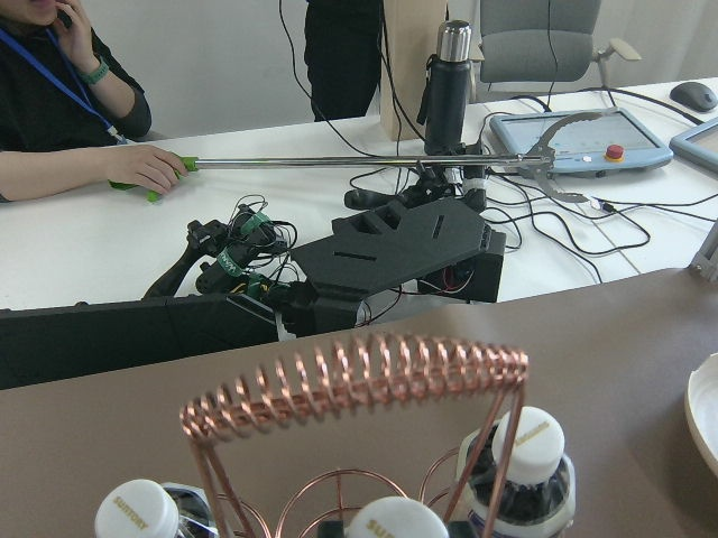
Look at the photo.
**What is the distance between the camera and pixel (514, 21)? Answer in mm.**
About 1893 millimeters.

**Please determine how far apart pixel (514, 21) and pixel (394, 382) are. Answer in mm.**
That's roughly 2058 millimeters.

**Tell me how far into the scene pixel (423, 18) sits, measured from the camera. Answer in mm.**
Roughly 947 millimeters from the viewpoint.

